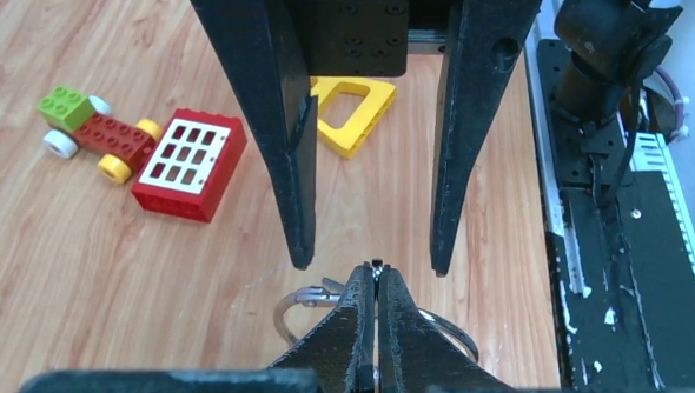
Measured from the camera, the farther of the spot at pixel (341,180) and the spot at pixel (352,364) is the spot at pixel (341,180).
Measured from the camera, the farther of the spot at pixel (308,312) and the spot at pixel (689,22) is the spot at pixel (689,22).
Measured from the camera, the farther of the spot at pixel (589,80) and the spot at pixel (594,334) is the spot at pixel (589,80).
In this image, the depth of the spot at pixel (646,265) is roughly 41.4 cm.
